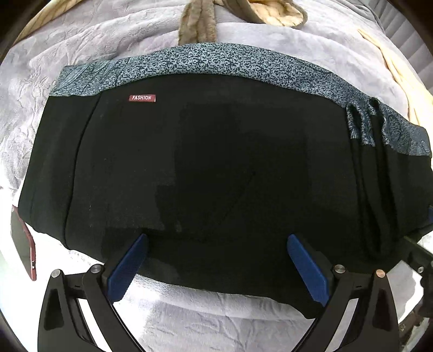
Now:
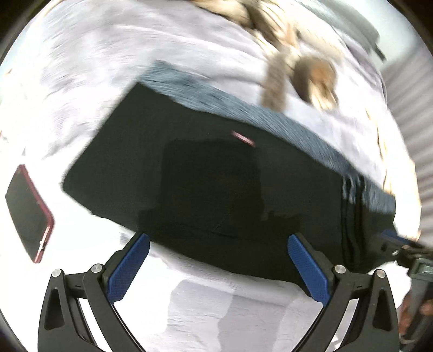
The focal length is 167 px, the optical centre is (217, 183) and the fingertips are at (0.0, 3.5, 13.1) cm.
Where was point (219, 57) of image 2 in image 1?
[118, 27]
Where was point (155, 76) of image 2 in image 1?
[64, 82]
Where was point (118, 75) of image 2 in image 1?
[40, 99]
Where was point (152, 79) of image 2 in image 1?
[62, 86]
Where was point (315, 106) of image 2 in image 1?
[273, 24]
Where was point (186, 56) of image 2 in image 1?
[86, 47]
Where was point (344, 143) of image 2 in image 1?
[332, 58]
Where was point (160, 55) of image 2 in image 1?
[65, 61]
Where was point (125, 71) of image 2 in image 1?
[44, 92]
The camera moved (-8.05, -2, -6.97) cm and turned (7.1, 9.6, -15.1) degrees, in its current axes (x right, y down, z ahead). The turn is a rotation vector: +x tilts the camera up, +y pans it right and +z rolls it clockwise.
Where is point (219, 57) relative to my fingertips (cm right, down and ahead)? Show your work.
Match in image 1: (118, 27)
Lens distortion: too large to triangulate
Depth by eye ≈ 17.7 cm
Right of the camera ≈ 0.3 cm
Down from the camera ≈ -16.9 cm
Offset = (right, down, depth) - fingertips = (0.3, -16.9, 17.7) - (0.0, 3.5, 13.1) = (0.3, -20.4, 4.6) cm
Between the fingers? no
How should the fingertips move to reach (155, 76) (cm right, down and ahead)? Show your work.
Match in image 1: (64, 82)
Lens distortion: too large to triangulate
Depth by eye ≈ 15.6 cm
Right of the camera ≈ -7.2 cm
Down from the camera ≈ -12.6 cm
Offset = (right, down, depth) - fingertips = (-7.2, -12.6, 15.6) - (0.0, 3.5, 13.1) = (-7.2, -16.1, 2.5) cm
Between the fingers? no
